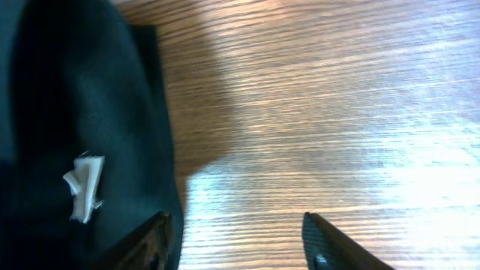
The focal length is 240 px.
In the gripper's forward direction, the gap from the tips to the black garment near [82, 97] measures 0.06 meters.
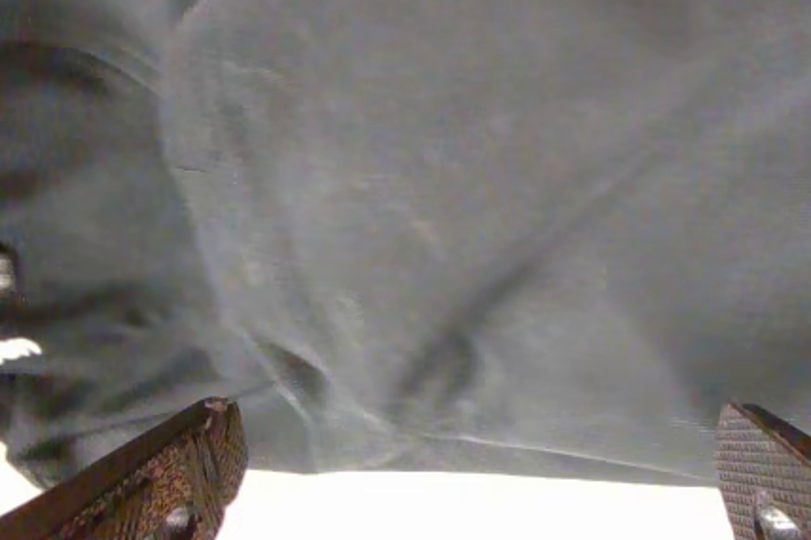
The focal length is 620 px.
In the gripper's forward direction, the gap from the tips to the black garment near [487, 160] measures 0.10 meters.
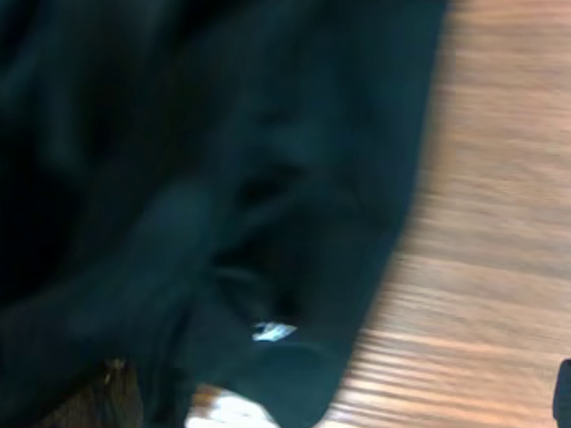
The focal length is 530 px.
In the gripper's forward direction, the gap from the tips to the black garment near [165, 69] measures 0.12 meters.
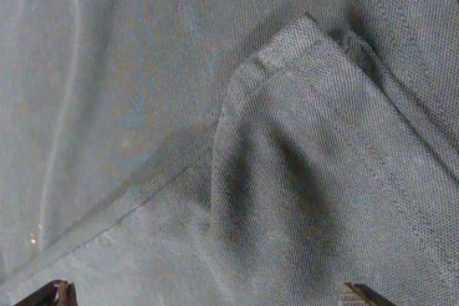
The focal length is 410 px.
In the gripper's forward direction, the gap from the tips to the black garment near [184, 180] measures 0.10 meters.
